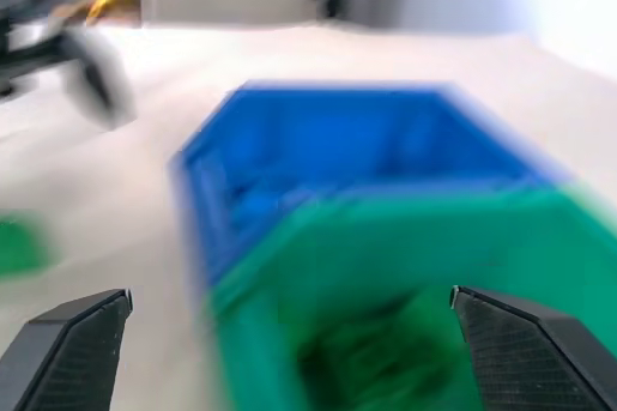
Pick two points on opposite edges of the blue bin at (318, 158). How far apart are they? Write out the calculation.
True size ≈ 18.4 cm
Endpoints: (190, 197), (478, 111)
Size in the image = √((478 − 190)² + (197 − 111)²) = 301 px
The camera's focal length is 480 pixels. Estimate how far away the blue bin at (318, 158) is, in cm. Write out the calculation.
Depth = focal length × true size / size in the image = 480 × 18.4 / 301 = 29.3 cm
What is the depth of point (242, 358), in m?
0.19
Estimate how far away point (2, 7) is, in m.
0.23
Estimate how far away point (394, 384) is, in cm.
20.2
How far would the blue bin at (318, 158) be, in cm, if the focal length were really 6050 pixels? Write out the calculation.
Depth = focal length × true size / size in the image = 6050 × 18.4 / 301 = 369.8 cm
